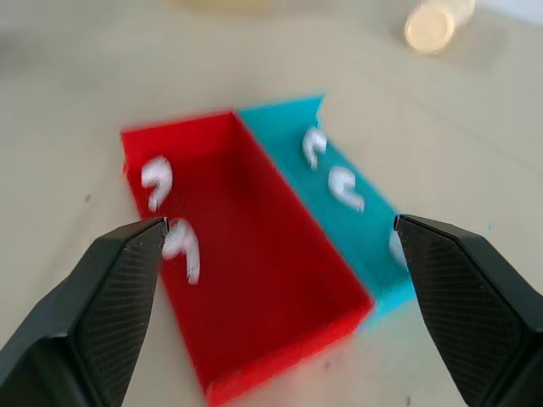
Let me know the depth of the surface at (509,271). Answer in centimetres. A rough figure will do.
Answer: It's roughly 7 cm from the lens.
distance from camera to the surface at (297,344), in centimetres? A rough figure will do.
Answer: Maybe 14 cm.
How do the surface at (398,52) and the surface at (331,175) compare, which is closer to the camera?
Answer: the surface at (331,175)
Find the real distance, not the image one, between the surface at (292,140) and the surface at (137,246). Answer in centimetres. A rough figure will do.
Answer: My estimate is 20 cm.
What's the distance from my viewpoint to the surface at (136,188), in centimetres? A rough figure will do.
Answer: Depth: 21 cm.
Quick one: depth of the surface at (292,140), in centimetres? A rough figure will do.
Answer: It's roughly 27 cm from the lens.
please estimate depth for the surface at (137,246)
Answer in centimetres. A rough figure will do.
Answer: Depth: 8 cm.
